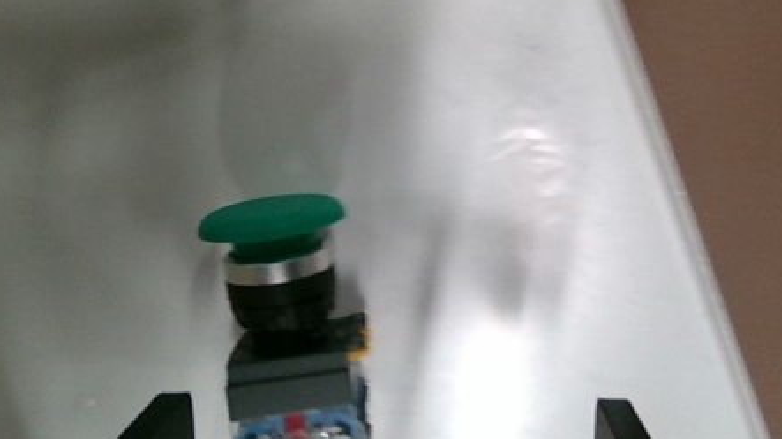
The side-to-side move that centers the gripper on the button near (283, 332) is 3.3cm left.
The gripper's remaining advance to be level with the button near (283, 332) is 2.2cm.
